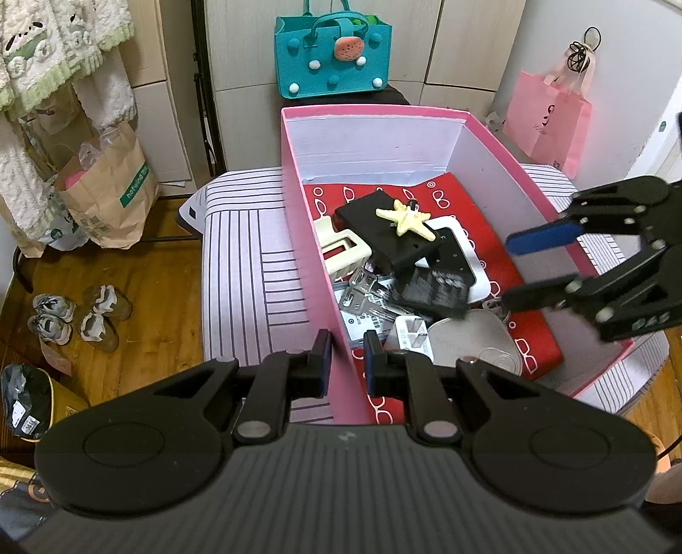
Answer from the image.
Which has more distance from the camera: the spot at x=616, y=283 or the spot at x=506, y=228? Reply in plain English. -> Comparing the spot at x=506, y=228 with the spot at x=616, y=283, the object at greater depth is the spot at x=506, y=228.
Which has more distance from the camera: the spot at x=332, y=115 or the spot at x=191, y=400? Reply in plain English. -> Comparing the spot at x=191, y=400 with the spot at x=332, y=115, the object at greater depth is the spot at x=332, y=115.
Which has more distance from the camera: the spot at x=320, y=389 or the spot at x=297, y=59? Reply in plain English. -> Comparing the spot at x=297, y=59 with the spot at x=320, y=389, the object at greater depth is the spot at x=297, y=59.
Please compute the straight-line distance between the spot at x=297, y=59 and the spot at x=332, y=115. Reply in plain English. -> The spot at x=297, y=59 and the spot at x=332, y=115 are 539 mm apart.
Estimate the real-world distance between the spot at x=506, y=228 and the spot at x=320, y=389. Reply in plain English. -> Measured in 3D, the distance from the spot at x=506, y=228 to the spot at x=320, y=389 is 275 mm.
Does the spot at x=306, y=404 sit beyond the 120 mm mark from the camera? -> Yes.
